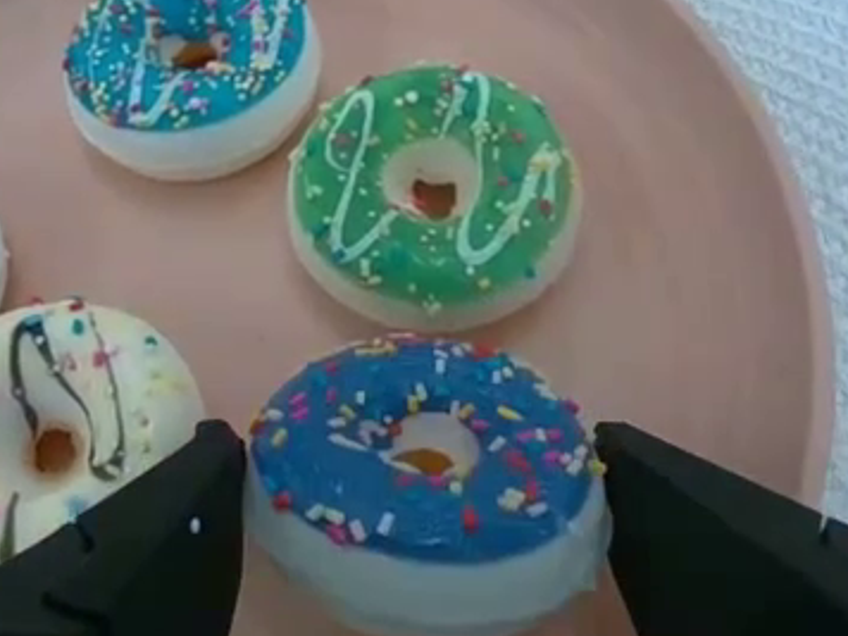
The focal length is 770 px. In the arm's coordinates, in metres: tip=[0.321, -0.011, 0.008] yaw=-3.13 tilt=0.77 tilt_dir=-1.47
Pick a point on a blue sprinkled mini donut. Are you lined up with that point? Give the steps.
Blue sprinkled mini donut: at (422, 484)
Going straight down, the gripper lands at: (414, 454)
Offset right in the picture ~ 0.001 m
Offset up in the picture ~ -0.007 m
Picture right, in the arm's axes = (cos(yaw), sin(yaw)) = (cos(-3.13), sin(-3.13)) = (-1.000, -0.012)
Picture up, in the arm's axes = (-sin(yaw), cos(yaw)) = (0.012, -1.000)
Move = offset right * picture right + offset up * picture up = 0.001 * (-1.000, -0.012) + (-0.007) * (0.012, -1.000) = (-0.001, 0.007) m
New position = tip + move = (0.321, -0.011) + (-0.001, 0.007) = (0.320, -0.004) m
Length of the move = sqrt((-0.001)**2 + 0.007**2) = 0.007 m
Lined up (within 0.02 m)? 0.007 < 0.02, so yes
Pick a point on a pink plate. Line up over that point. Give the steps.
Pink plate: at (703, 198)
Going straight down, the gripper lands at: (414, 454)
Offset right in the picture ~ 0.047 m
Offset up in the picture ~ 0.041 m
Picture right, in the arm's axes = (cos(yaw), sin(yaw)) = (cos(-3.13), sin(-3.13)) = (-1.000, -0.012)
Picture up, in the arm's axes = (-sin(yaw), cos(yaw)) = (0.012, -1.000)
Move = offset right * picture right + offset up * picture up = 0.047 * (-1.000, -0.012) + 0.041 * (0.012, -1.000) = (-0.047, -0.042) m
New position = tip + move = (0.321, -0.011) + (-0.047, -0.042) = (0.274, -0.053) m
Length of the move = sqrt((-0.047)**2 + (-0.042)**2) = 0.063 m
Lined up before the move (within 0.02 m)? 0.063 >= 0.02, so no
